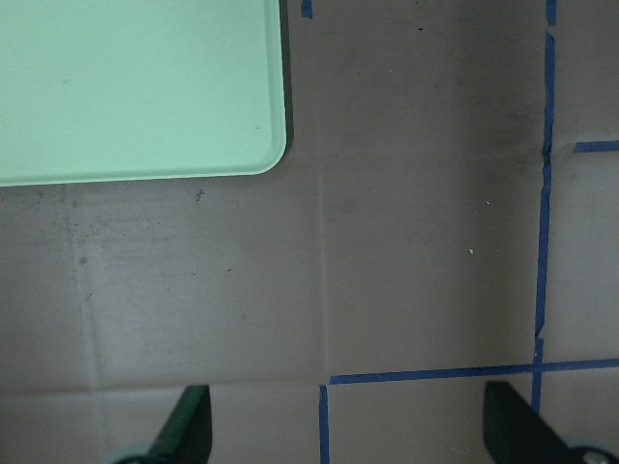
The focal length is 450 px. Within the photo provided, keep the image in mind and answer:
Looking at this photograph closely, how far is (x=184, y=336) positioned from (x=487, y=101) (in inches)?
15.46

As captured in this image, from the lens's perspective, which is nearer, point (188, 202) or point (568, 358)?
point (188, 202)

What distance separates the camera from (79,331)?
1.543ft

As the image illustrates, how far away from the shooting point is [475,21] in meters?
0.43

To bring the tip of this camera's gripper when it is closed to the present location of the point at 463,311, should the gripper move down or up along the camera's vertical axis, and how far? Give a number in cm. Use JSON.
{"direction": "down", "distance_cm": 2.6}

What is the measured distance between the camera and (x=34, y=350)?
1.549 feet

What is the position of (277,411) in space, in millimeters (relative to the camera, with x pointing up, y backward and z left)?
(-196, -495, 37)

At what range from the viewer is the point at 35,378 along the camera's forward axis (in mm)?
478

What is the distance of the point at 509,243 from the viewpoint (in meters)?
0.47

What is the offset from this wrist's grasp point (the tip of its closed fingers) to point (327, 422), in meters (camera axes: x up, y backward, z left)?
(-0.153, -0.340, -0.006)

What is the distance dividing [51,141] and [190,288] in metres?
0.20

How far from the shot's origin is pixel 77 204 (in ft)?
1.47

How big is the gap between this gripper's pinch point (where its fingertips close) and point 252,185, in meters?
0.32

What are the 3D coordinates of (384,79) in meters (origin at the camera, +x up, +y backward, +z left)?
(0.149, -0.436, -0.071)

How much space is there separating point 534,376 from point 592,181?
0.22m

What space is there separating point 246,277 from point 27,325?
23.4 cm

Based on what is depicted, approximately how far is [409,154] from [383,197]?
0.05m

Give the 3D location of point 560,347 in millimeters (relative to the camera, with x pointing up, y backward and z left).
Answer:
(-126, -493, -275)

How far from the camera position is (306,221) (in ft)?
1.50

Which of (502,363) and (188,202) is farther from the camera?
(502,363)

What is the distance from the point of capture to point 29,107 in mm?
427

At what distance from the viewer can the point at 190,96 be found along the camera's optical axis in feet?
1.42

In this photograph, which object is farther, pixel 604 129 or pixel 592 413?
pixel 592 413

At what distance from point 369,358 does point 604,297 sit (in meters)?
0.26

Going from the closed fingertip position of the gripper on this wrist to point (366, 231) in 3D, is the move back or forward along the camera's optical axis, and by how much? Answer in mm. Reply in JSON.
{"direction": "forward", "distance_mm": 302}
